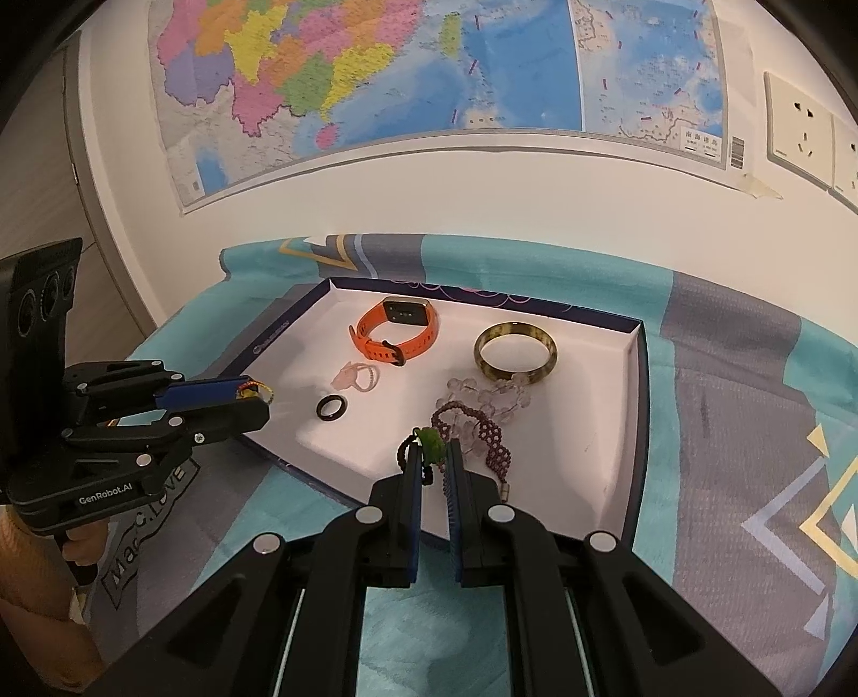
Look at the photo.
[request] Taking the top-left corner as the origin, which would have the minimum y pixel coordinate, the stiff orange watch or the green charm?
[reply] the stiff orange watch
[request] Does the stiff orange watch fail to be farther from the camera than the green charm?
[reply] no
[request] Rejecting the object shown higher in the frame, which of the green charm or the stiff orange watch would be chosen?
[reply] the green charm
